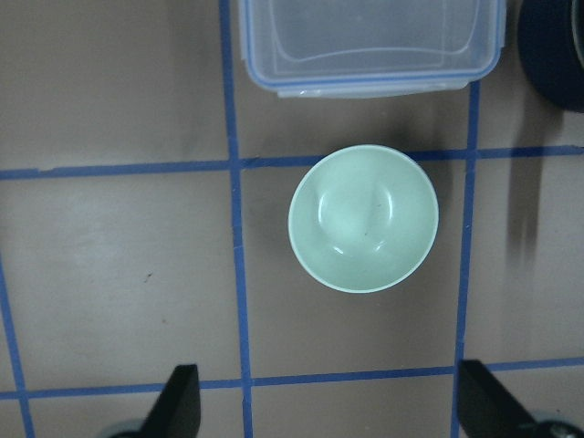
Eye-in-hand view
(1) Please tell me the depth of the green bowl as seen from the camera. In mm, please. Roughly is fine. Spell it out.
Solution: Four hundred thirty-three millimetres.
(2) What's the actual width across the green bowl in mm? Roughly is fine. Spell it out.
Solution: One hundred thirty-five millimetres.
